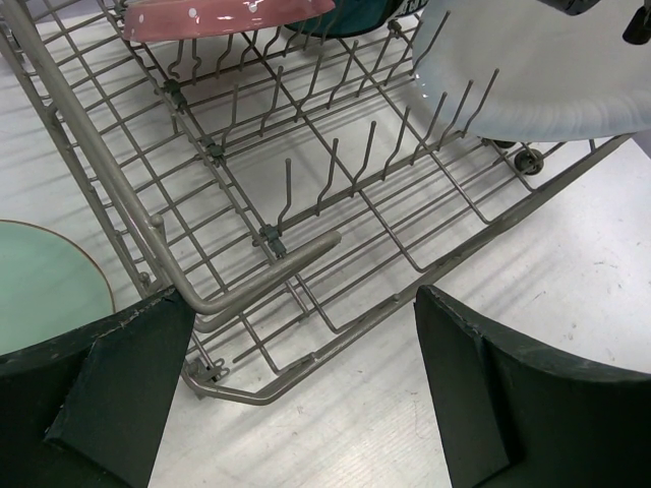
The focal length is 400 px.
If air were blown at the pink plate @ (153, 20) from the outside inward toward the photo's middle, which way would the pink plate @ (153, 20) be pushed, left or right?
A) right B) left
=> A) right
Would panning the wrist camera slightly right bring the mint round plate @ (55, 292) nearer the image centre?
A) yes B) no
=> B) no
